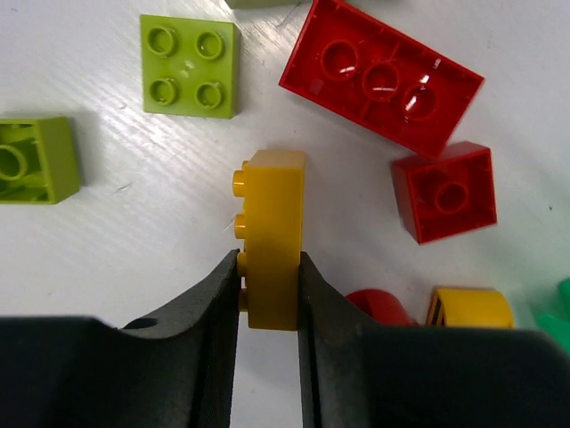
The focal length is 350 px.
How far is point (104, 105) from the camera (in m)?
0.141
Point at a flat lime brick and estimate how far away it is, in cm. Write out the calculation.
Location: (189, 65)
Edges: (185, 115), (191, 19)
Span in the image = √((191 - 185)² + (115 - 19)²) = 96 px
Real span ≈ 3.1 cm
Depth = focal length × real span / span in the image = 350 × 3.1 / 96 = 11.3 cm
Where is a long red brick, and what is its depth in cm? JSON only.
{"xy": [382, 75], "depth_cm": 11.7}
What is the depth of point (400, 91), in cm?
11.9
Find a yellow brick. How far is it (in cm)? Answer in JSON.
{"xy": [471, 308], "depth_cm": 15.7}
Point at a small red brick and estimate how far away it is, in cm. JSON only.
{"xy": [445, 191], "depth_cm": 13.5}
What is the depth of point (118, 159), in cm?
14.8
